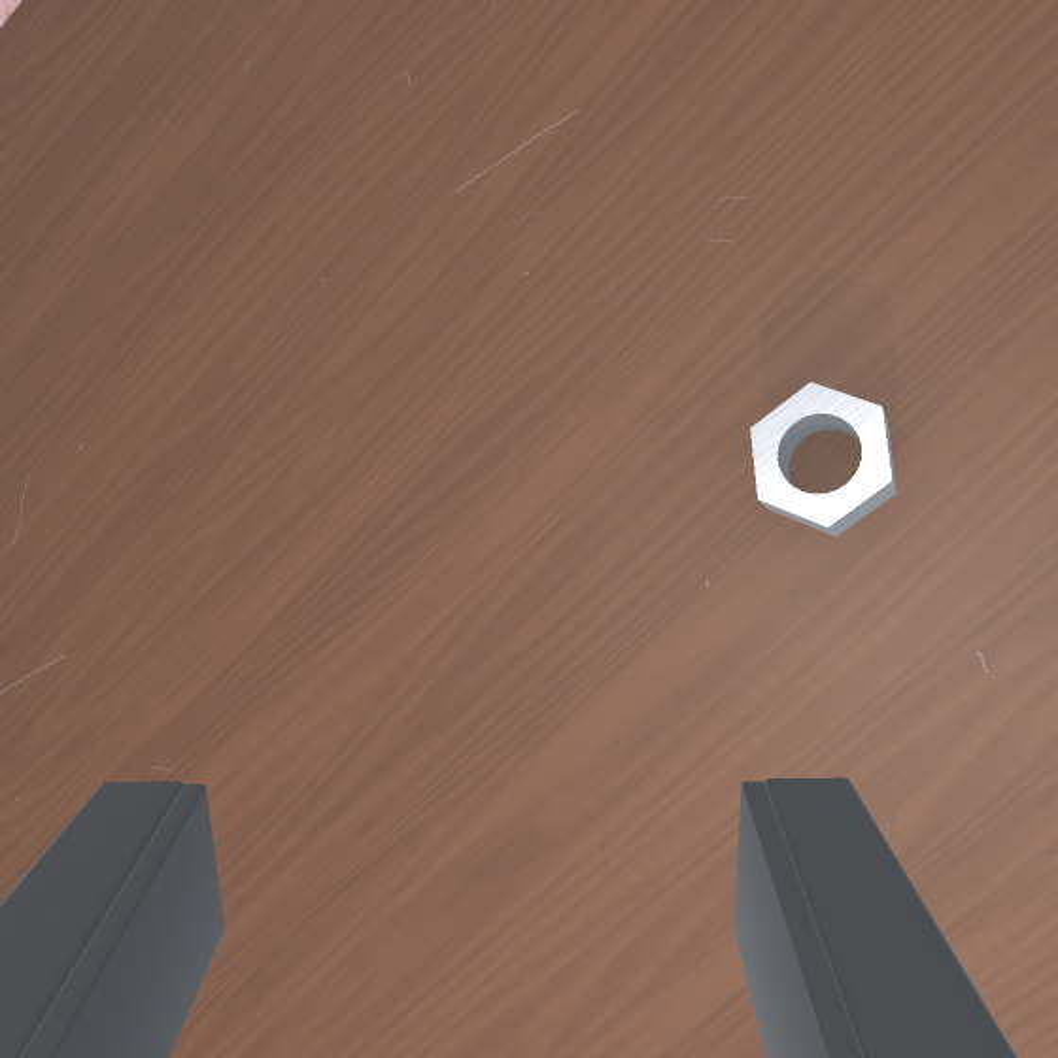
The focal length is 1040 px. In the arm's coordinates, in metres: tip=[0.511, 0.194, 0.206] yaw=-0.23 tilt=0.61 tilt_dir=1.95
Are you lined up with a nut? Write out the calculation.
Nut: at (805, 422)
Going straight down, the gripper lands at: (823, 745)
Error right in the picture ≈ 0.001 m
Error up in the picture ≈ 0.097 m
Picture right, in the arm's axes = (cos(yaw), sin(yaw)) = (cos(-0.23), sin(-0.23)) = (0.974, -0.228)
Picture up, in the arm's axes = (-sin(yaw), cos(yaw)) = (0.228, 0.974)
Move = error right × picture right + error up × picture up = 0.001 × (0.974, -0.228) + 0.097 × (0.228, 0.974) = (0.023, 0.094) m
Target = tip + move = (0.511, 0.194) + (0.023, 0.094) = (0.534, 0.288) m
Length of the move = √(0.023² + 0.094²) = 0.097 m
Lined up (within 0.02 m)? 0.097 ≥ 0.02, so no
